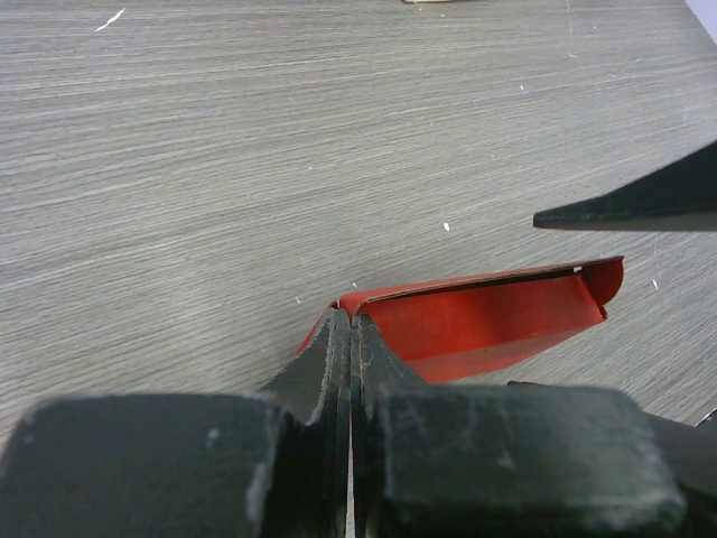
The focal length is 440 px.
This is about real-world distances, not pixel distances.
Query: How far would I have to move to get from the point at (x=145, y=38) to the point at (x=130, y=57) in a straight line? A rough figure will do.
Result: 2 cm.
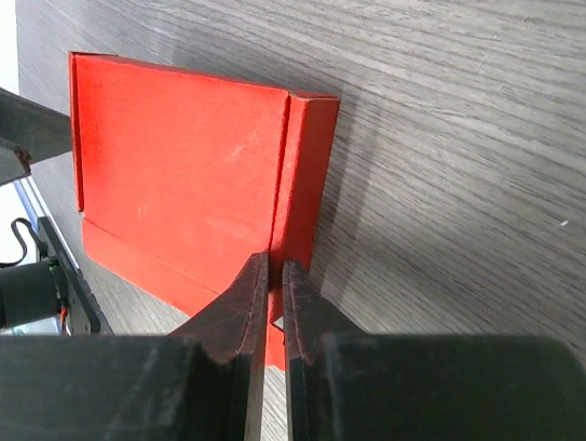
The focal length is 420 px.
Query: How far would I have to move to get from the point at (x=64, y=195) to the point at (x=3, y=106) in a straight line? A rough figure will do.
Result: 22 cm.
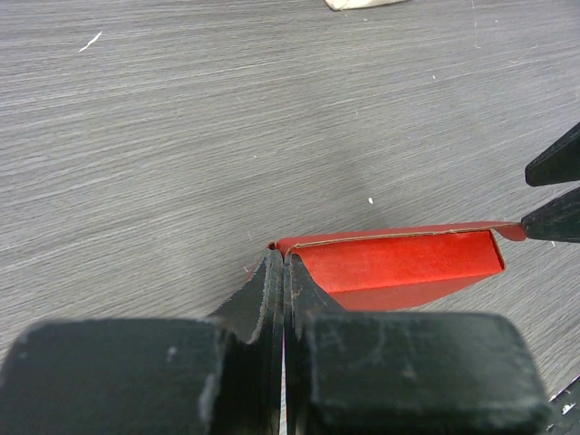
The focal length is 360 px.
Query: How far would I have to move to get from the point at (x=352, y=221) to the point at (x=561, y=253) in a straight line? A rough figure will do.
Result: 21 cm.
